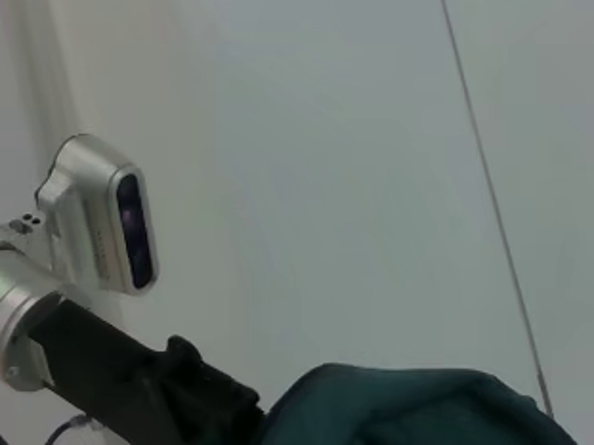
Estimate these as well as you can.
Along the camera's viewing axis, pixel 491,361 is 815 millimeters out.
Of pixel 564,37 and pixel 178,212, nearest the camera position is pixel 564,37.
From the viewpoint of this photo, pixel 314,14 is 926 millimeters away.
